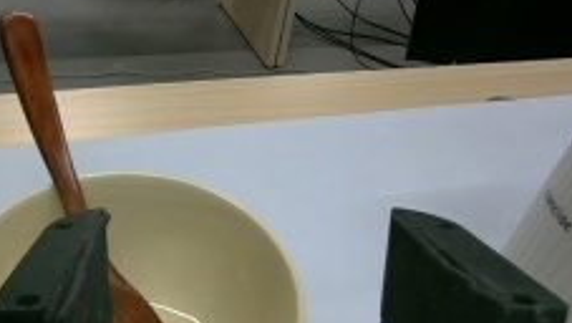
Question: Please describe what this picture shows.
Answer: The picture shows a pale yellow bowl holding a wooden utensil on a white-covered table, with two dark gripper jaws in the foreground, part of a white ribbed object at the right, and black cables in the background.

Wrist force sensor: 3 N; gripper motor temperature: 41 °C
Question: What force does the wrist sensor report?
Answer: The wrist force sensor reports 3 N.

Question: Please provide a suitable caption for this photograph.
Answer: A wooden utensil rests in a pale yellow bowl between the jaws of a gripper.

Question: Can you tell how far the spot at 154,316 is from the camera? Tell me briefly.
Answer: 203 millimeters or so.

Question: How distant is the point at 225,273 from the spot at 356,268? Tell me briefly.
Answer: Roughly 101 millimeters.

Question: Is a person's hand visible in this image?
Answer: No, none is visible.

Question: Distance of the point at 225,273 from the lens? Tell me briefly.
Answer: Close to 225 millimeters.

